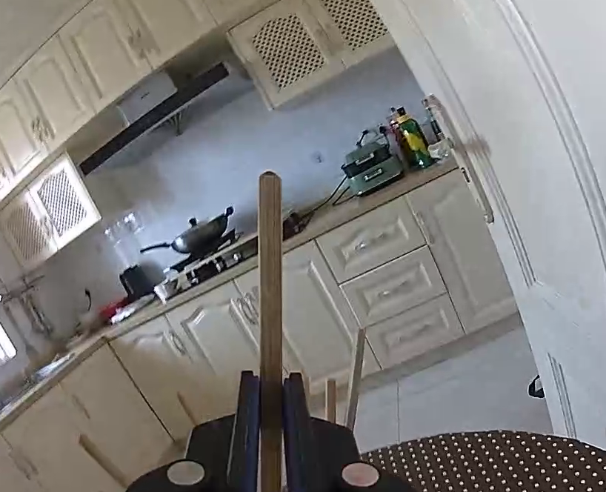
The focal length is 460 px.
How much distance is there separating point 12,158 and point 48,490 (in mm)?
1789

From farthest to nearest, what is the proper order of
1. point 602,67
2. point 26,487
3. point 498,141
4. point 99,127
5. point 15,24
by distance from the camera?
point 99,127 > point 15,24 > point 26,487 > point 498,141 > point 602,67

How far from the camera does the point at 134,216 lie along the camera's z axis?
2563mm

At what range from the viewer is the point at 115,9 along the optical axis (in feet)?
6.35

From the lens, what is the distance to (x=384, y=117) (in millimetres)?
2219

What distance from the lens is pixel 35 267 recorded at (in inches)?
101.19

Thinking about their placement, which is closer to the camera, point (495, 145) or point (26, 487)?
point (495, 145)

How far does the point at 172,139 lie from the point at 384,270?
135.6 centimetres

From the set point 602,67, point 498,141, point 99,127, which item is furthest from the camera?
point 99,127

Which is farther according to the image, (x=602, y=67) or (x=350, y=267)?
(x=350, y=267)

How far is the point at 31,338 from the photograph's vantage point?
7.711ft

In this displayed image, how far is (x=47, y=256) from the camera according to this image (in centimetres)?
246.0

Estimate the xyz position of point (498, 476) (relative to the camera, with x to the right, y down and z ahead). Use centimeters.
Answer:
(18.5, 20.9, 36.2)

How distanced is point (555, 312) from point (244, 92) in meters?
1.98

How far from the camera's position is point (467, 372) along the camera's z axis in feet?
5.76

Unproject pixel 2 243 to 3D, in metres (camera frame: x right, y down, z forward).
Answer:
(-1.848, -0.046, 2.425)

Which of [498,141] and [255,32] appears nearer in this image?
[498,141]

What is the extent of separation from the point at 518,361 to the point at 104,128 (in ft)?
7.46

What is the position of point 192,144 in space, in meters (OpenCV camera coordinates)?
(-0.591, -0.557, 2.412)

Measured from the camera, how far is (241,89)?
2195 millimetres

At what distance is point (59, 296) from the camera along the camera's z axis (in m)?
2.69

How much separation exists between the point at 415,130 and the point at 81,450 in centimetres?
203.3

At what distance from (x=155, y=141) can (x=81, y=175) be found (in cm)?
45.7
